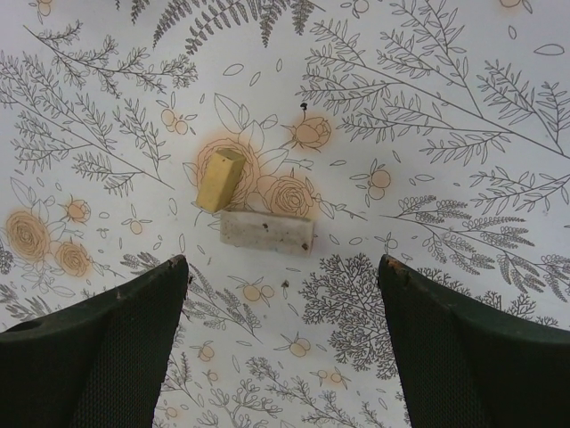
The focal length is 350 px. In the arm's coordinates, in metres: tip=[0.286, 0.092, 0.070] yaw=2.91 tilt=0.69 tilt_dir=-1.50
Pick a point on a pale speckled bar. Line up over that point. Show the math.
Pale speckled bar: at (265, 232)
Going straight down, the gripper lands at: (303, 234)
Error right in the image ≈ -0.023 m
Error up in the image ≈ 0.000 m
Image right, in the arm's axes = (cos(yaw), sin(yaw)) = (cos(2.91), sin(2.91)) = (-0.973, 0.230)
Image up, in the arm's axes = (-sin(yaw), cos(yaw)) = (-0.230, -0.973)
Move = error right · image right + error up · image up = -0.023 · (-0.973, 0.230) + 0.000 · (-0.230, -0.973) = (0.022, -0.005) m
Goal = tip + move = (0.286, 0.092) + (0.022, -0.005) = (0.308, 0.087) m
Length of the move = √(0.022² + (-0.005)²) = 0.023 m
Lined up already (within 0.02 m)? 0.023 ≥ 0.02, so no
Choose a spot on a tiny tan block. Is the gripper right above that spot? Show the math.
Tiny tan block: at (226, 162)
Going straight down, the gripper lands at: (303, 234)
Error right in the image ≈ -0.040 m
Error up in the image ≈ 0.039 m
Image right, in the arm's axes = (cos(yaw), sin(yaw)) = (cos(2.91), sin(2.91)) = (-0.973, 0.230)
Image up, in the arm's axes = (-sin(yaw), cos(yaw)) = (-0.230, -0.973)
Move = error right · image right + error up · image up = -0.040 · (-0.973, 0.230) + 0.039 · (-0.230, -0.973) = (0.030, -0.047) m
Goal = tip + move = (0.286, 0.092) + (0.030, -0.047) = (0.316, 0.045) m
Length of the move = √(0.030² + (-0.047)²) = 0.056 m
Lined up (within 0.02 m)? 0.056 ≥ 0.02, so no
